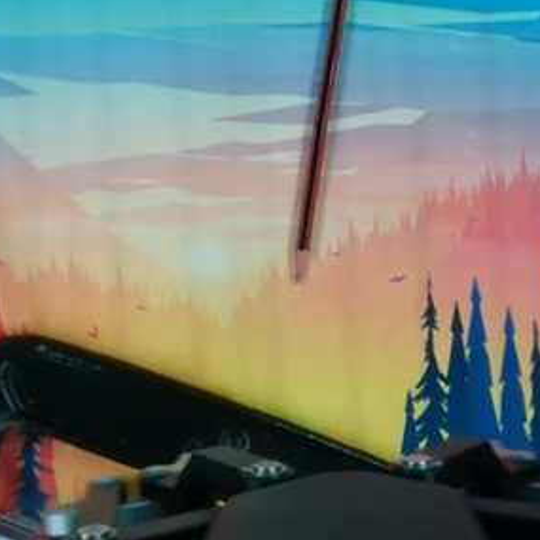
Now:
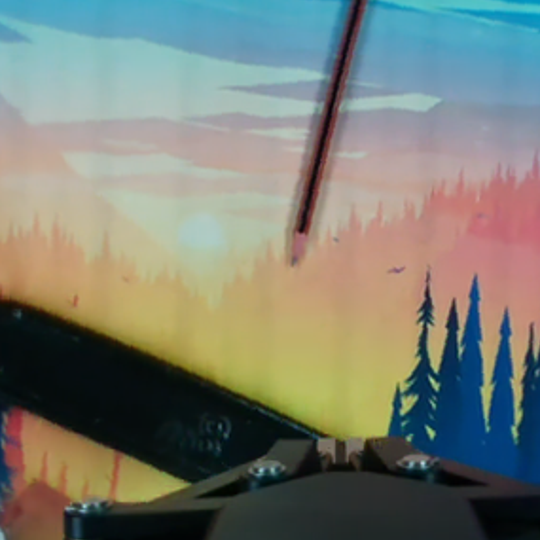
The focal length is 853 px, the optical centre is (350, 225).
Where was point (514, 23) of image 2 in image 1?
[489, 32]
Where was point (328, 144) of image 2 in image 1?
[320, 164]
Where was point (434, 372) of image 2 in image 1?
[443, 375]
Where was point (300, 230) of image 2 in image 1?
[301, 247]
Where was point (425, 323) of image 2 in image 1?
[430, 328]
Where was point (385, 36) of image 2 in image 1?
[365, 56]
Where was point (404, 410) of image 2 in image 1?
[417, 414]
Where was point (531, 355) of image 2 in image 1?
[537, 352]
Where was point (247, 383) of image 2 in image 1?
[262, 399]
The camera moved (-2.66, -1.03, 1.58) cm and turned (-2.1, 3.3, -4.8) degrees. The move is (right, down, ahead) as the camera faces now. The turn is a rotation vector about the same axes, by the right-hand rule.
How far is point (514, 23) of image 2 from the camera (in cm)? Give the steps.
Match in image 1: (489, 32)
Lens distortion: small
With the camera's turn undone = (489, 32) rotated by (2.1, -3.3, 4.8) degrees = (457, 11)
Disparity in x = 457 - 514 = -57 px
Pixels from centre = 457 - 350 = 107 px
Depth = (focal length * move right - pixels from centre * move ahead) / disparity = (853 * (-2.66) - 107 * 1.58) / (-57) = (-2268.98 - 169.06) / (-57) = -2438.04 / (-57) = 42.8 cm
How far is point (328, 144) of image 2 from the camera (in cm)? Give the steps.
Match in image 1: (320, 164)
Lens distortion: small
With the camera's turn undone = (320, 164) rotated by (2.1, -3.3, 4.8) degrees = (277, 128)
Disparity in x = 277 - 328 = -51 px
Pixels from centre = 277 - 350 = -73 px
Depth = (focal length * move right - pixels from centre * move ahead) / disparity = (853 * (-2.66) - (-73) * 1.58) / (-51) = (-2268.98 - (-115.34)) / (-51) = -2153.64 / (-51) = 42.2 cm
